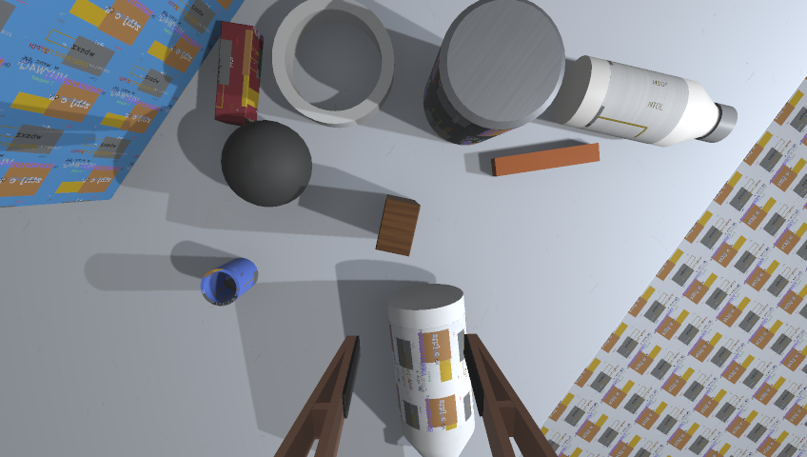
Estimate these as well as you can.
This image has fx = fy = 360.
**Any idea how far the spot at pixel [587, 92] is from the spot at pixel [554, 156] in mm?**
59

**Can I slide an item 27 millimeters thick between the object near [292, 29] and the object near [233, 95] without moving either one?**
no

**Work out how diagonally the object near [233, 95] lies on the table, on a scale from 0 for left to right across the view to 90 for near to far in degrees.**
82

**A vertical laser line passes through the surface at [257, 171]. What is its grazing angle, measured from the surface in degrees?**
79

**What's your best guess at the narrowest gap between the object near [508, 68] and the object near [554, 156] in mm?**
17

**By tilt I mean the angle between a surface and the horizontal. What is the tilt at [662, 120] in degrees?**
31

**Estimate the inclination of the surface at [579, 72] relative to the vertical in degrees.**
0

